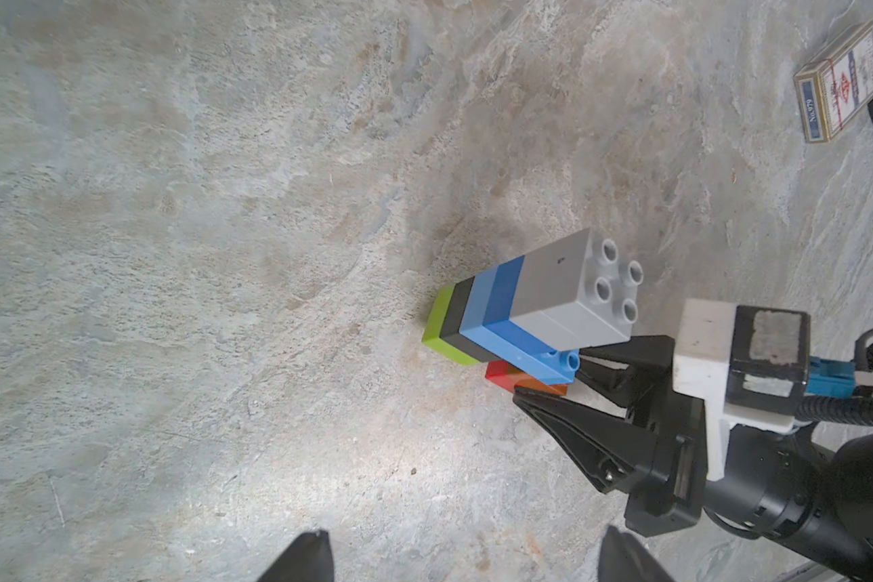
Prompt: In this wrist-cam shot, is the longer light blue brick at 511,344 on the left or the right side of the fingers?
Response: right

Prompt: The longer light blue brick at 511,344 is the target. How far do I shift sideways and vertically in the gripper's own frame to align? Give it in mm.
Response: right 21 mm, down 31 mm

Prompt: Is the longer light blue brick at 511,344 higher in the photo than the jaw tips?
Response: yes

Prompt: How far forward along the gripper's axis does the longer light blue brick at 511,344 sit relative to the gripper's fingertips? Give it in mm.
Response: about 121 mm

